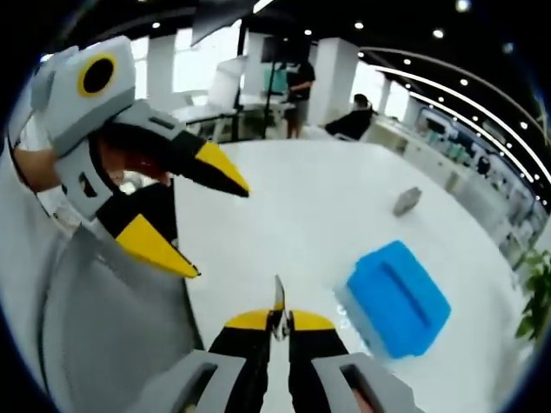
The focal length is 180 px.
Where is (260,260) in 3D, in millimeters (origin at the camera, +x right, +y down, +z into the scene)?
(-24, 84, 277)

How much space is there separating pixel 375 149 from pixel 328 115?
2.631 m

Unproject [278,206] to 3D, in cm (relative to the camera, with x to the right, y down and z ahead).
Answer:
(0.6, 0.0, 38.8)

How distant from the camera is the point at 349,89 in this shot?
2.890 metres

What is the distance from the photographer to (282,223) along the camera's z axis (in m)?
0.350

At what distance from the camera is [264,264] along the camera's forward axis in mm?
272

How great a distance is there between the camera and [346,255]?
0.988ft

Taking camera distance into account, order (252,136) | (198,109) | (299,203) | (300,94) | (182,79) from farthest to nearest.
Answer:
1. (182,79)
2. (252,136)
3. (300,94)
4. (198,109)
5. (299,203)

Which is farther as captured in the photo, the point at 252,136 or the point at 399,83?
the point at 399,83

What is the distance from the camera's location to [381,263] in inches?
10.93

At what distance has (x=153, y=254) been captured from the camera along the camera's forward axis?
8.2 centimetres

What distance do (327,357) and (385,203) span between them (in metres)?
0.508

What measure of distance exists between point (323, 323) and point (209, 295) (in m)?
0.191

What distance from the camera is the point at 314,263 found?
282 mm

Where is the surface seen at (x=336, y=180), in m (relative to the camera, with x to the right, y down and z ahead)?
(0.179, -0.078, 0.516)

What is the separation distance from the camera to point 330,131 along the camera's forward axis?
1737mm

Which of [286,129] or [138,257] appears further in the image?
[286,129]

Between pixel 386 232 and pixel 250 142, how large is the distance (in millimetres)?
574

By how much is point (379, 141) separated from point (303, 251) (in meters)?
3.403

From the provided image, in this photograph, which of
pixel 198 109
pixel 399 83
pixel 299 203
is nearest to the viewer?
pixel 299 203

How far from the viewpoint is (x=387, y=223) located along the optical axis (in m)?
0.385

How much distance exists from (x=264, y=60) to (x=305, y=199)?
5.990 ft

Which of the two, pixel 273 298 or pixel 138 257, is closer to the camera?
pixel 138 257
